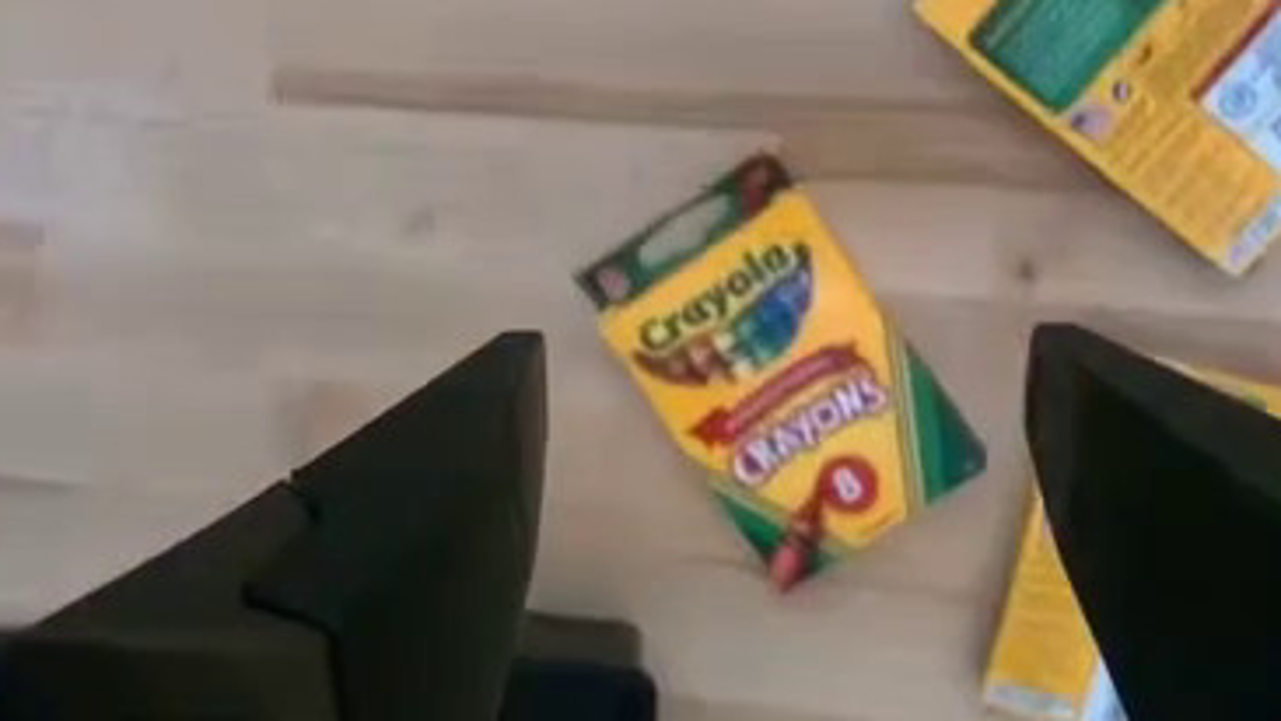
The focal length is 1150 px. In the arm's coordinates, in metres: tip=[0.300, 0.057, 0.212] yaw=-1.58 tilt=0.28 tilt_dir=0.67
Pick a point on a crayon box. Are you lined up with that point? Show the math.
Crayon box: pixel (782, 369)
Spot straight below the gripper: (885, 162)
Offset right in the image ≈ -0.027 m
Offset up in the image ≈ -0.059 m
Image right, in the arm's axes = (cos(yaw), sin(yaw)) = (cos(-1.58), sin(-1.58)) = (-0.009, -1.000)
Image up, in the arm's axes = (-sin(yaw), cos(yaw)) = (1.000, -0.009)
Move = offset right × image right + offset up × image up = -0.027 × (-0.009, -1.000) + (-0.059) × (1.000, -0.009) = (-0.059, 0.028) m
New position = tip + move = (0.300, 0.057) + (-0.059, 0.028) = (0.241, 0.085) m
Length of the move = √((-0.059)² + 0.028²) = 0.065 m
Lined up (within 0.02 m)? 0.065 ≥ 0.02, so no
